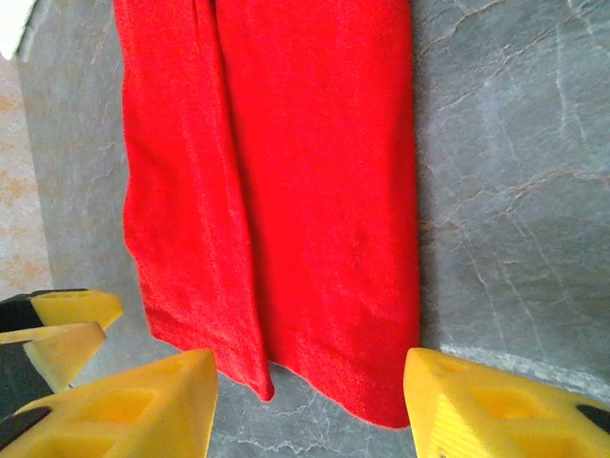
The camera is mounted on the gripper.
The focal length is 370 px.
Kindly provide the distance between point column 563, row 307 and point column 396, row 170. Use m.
0.06
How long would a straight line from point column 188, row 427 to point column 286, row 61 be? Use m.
0.13
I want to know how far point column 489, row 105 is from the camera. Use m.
0.11
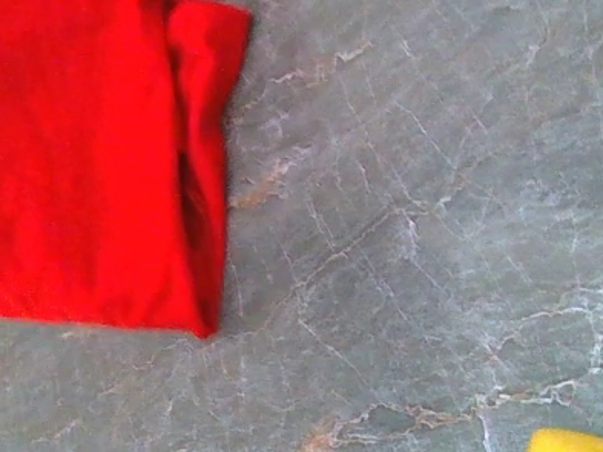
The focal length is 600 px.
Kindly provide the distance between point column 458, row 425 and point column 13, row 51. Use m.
0.22
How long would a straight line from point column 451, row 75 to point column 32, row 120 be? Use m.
0.17
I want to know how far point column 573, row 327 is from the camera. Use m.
0.16
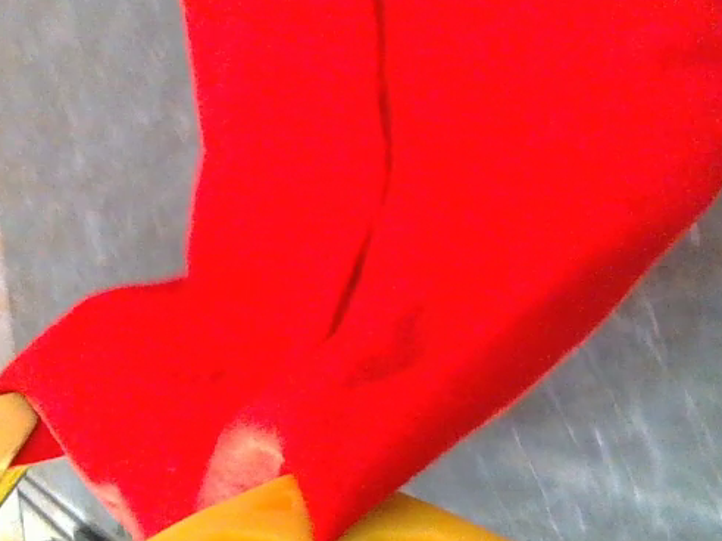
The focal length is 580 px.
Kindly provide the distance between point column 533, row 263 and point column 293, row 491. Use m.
0.11
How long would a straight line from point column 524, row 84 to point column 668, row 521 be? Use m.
0.13
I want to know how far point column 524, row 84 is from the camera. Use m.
0.17
